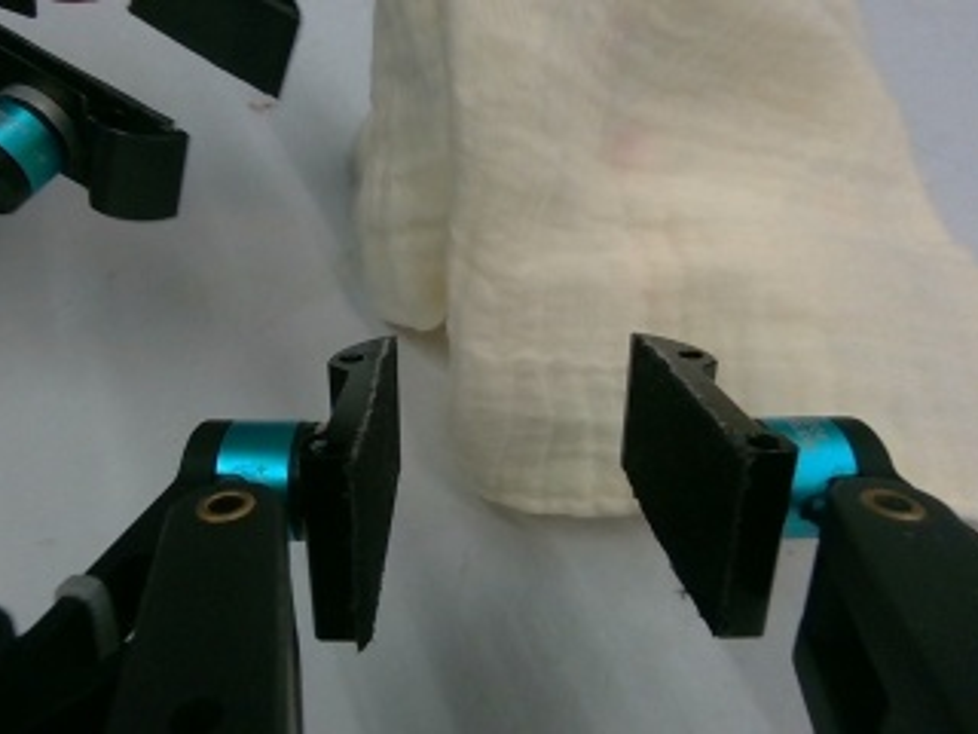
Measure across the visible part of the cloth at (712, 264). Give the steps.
True span ≈ 15.3 cm
Edges: (365, 264), (976, 264)
Span in the image = 976 - 365 = 611 px
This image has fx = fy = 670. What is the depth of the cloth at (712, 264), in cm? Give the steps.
Distance from the camera = focal length × true span / span in the image = 670 × 15.3 / 611 = 16.8 cm
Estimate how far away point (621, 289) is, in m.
0.162
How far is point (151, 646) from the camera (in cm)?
5.0
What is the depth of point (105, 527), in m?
0.151
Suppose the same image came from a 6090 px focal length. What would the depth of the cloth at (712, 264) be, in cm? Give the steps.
Distance from the camera = focal length × true span / span in the image = 6090 × 15.3 / 611 = 152.5 cm
